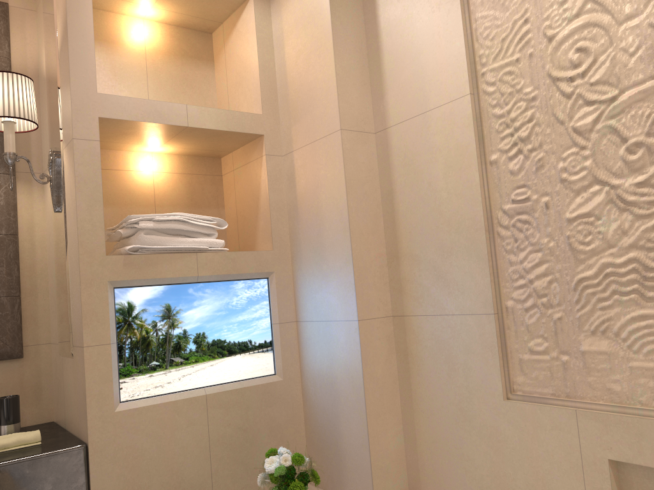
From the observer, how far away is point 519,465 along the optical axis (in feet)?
5.04

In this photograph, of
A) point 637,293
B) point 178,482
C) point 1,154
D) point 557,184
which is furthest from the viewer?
point 1,154

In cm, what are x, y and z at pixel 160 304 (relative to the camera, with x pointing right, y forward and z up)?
(-55, 187, -20)

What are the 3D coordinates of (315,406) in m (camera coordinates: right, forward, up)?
(-0.04, 2.05, -0.58)

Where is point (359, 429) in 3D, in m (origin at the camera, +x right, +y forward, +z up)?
(0.11, 1.85, -0.61)

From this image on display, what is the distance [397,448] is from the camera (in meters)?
1.88

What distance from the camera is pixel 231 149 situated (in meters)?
2.33

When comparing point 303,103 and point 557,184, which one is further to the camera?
point 303,103

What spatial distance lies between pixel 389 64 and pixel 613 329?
1.10 meters

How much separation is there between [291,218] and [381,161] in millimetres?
423

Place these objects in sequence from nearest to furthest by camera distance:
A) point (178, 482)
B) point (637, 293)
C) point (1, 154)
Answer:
point (637, 293), point (178, 482), point (1, 154)

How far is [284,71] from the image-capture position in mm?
2173

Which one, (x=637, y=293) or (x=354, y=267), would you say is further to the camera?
(x=354, y=267)

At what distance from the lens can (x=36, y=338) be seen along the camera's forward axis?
207 centimetres

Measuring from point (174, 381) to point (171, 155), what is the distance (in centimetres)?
95

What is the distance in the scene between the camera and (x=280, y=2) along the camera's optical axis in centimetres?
219

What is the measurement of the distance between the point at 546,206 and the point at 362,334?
71cm

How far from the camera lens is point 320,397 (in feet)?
6.65

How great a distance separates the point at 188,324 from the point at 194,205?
2.06ft

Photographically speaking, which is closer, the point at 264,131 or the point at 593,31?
the point at 593,31

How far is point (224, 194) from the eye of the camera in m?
2.44

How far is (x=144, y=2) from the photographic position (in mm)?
2200

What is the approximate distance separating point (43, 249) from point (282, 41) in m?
1.20
